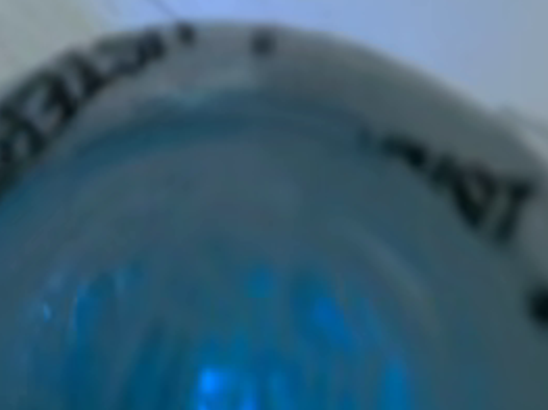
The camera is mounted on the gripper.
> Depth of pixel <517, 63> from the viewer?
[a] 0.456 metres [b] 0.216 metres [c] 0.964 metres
b
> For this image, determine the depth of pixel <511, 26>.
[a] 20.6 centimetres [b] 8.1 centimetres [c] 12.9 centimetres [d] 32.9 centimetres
a
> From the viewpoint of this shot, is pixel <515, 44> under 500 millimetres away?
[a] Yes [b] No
a
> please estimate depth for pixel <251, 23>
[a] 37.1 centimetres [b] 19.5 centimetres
b
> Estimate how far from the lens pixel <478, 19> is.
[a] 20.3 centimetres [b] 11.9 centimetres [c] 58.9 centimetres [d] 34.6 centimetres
a
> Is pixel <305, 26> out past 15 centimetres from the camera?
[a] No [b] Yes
b
